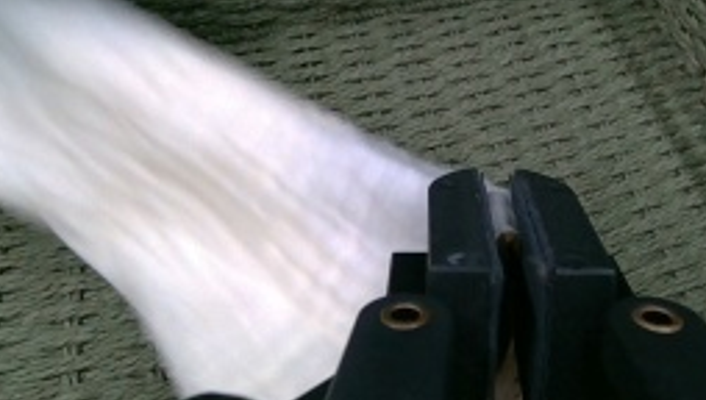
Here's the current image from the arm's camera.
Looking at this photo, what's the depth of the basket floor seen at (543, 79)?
That's 29.1 centimeters.
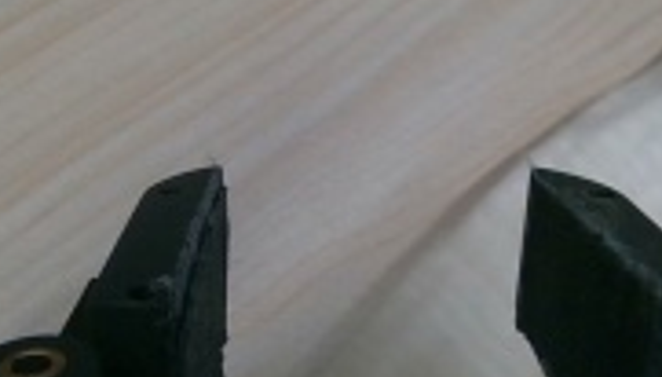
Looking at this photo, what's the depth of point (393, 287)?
That's 14.8 centimeters.
